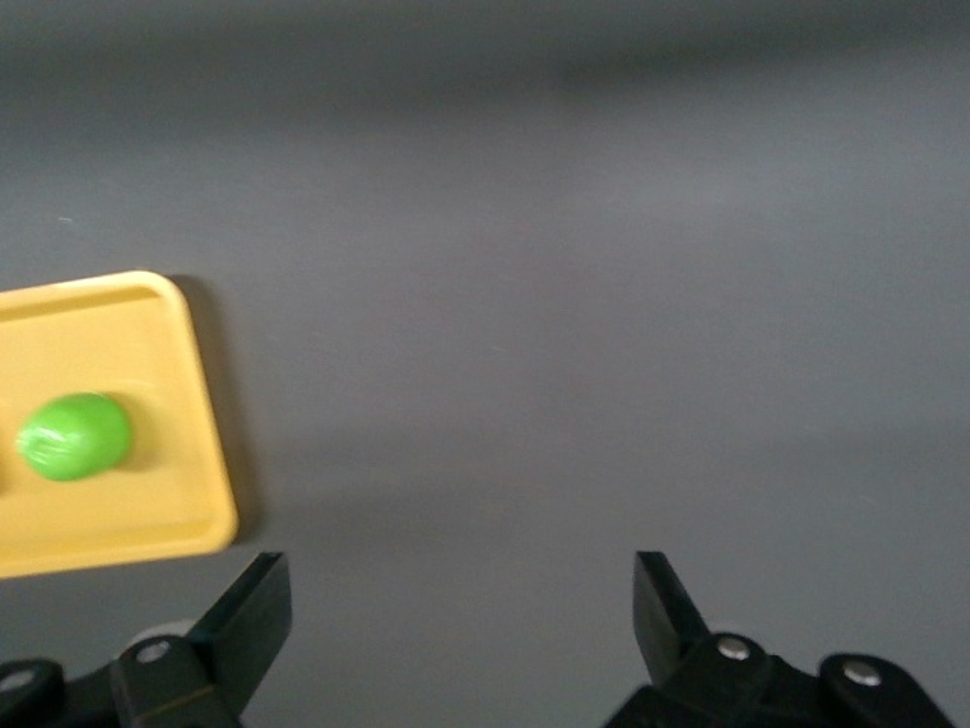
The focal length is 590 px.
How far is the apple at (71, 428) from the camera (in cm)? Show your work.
Real span ≈ 7.4 cm
Edges: (61, 398), (88, 477)
Span in the image = √((88 - 61)² + (477 - 398)²) = 83 px
Distance = focal length × real span / span in the image = 590 × 7.4 / 83 = 52.6 cm
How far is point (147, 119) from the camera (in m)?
0.511
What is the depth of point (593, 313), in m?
0.520
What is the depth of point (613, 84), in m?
0.487
